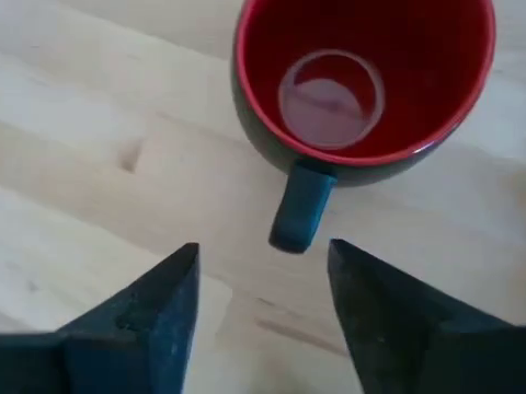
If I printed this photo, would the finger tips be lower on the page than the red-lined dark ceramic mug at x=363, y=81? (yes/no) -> yes
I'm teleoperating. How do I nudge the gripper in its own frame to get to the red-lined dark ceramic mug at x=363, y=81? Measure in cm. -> right by 7cm, then up by 5cm, then forward by 13cm
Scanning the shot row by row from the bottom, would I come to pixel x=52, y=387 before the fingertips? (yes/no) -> yes
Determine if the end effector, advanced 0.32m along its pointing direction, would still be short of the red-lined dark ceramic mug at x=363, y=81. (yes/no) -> no
